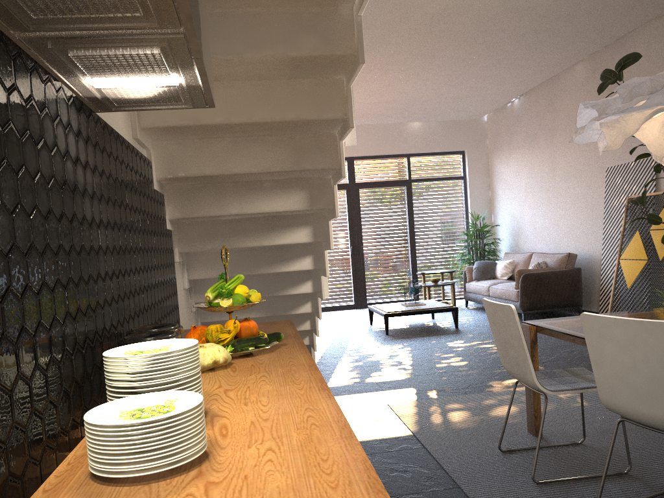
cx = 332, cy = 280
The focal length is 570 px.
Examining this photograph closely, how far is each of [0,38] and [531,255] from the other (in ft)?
29.3

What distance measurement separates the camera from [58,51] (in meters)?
1.15

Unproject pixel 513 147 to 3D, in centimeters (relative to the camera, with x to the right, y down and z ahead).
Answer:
(321, -235, 1016)

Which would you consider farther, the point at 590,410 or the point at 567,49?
the point at 567,49

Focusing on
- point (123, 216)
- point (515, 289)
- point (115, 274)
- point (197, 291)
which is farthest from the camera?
point (515, 289)

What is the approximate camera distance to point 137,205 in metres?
2.17

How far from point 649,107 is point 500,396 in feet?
8.48

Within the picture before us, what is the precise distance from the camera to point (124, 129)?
7.00 ft

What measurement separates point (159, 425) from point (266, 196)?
2050 mm

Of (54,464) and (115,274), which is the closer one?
(54,464)

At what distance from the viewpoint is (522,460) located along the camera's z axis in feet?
10.5

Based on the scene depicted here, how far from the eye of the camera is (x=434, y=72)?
753cm

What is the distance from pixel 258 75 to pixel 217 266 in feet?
4.93

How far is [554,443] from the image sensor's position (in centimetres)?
340

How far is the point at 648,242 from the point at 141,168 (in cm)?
618

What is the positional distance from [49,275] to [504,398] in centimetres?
386

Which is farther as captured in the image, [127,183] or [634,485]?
[634,485]

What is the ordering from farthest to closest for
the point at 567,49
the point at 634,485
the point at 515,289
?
the point at 515,289 → the point at 567,49 → the point at 634,485

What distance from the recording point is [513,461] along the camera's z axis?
319 centimetres

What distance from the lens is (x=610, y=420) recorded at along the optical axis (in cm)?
374

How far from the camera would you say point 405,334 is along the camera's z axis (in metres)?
7.69

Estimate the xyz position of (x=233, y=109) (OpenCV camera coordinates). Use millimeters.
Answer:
(-408, -707, 2369)

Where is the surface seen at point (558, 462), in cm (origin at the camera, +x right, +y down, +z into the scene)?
(124, 99, 314)
